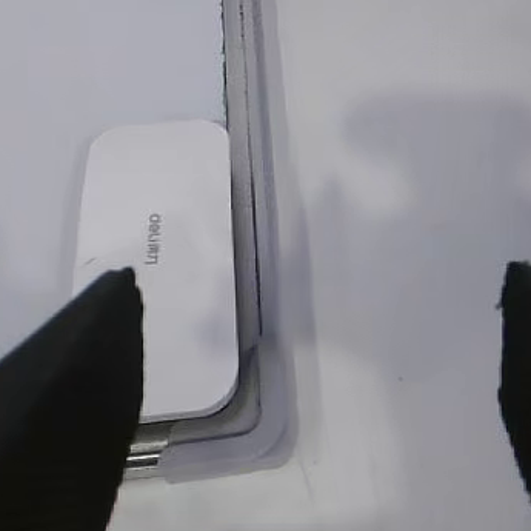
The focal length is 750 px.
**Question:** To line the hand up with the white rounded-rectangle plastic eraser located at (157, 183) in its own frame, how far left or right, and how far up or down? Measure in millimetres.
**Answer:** 65 mm to the left, 69 mm down

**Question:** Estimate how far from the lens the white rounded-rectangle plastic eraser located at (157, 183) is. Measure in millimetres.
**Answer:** 318 mm

